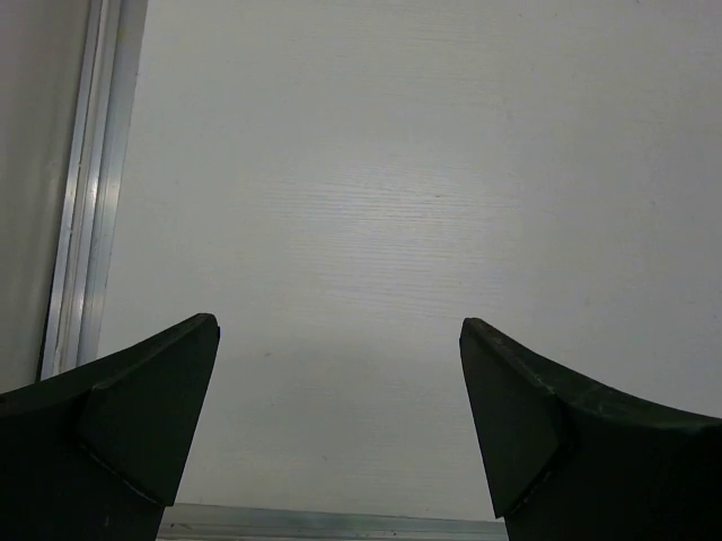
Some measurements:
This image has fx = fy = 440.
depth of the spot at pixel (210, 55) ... 17.0 in
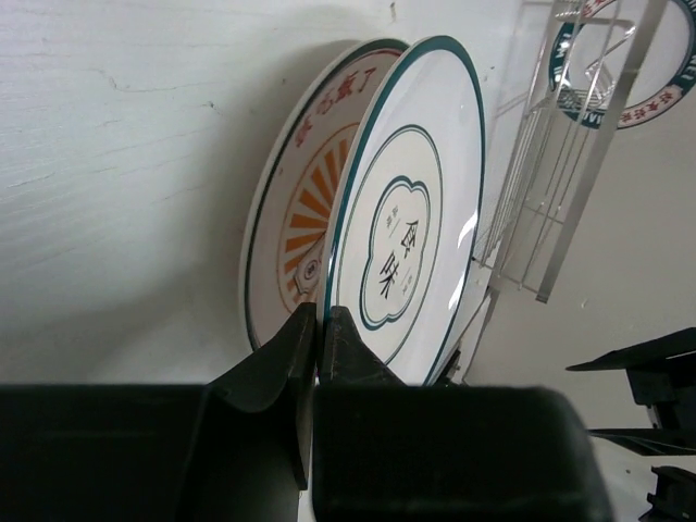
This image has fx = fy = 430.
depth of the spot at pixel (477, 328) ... 38.6 in
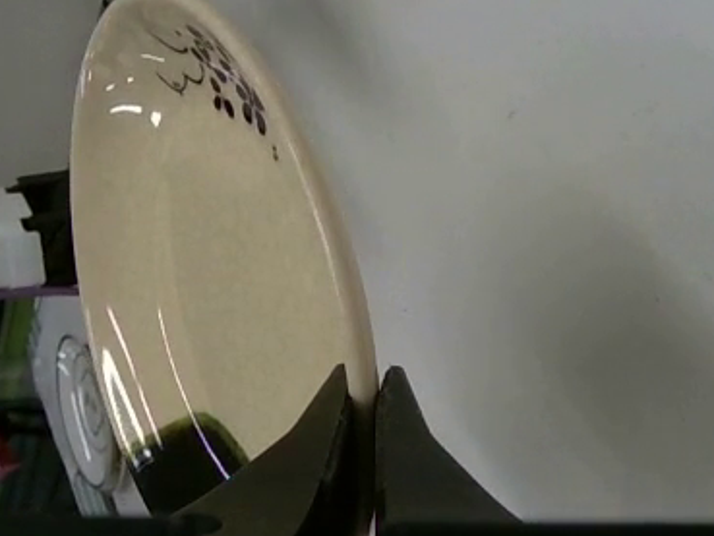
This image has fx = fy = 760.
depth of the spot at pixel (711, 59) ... 12.0 in
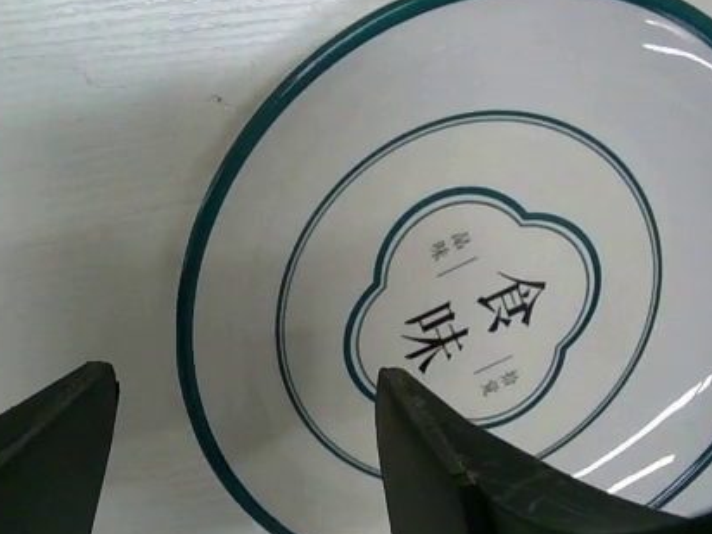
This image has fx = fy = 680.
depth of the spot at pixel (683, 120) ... 8.3 in
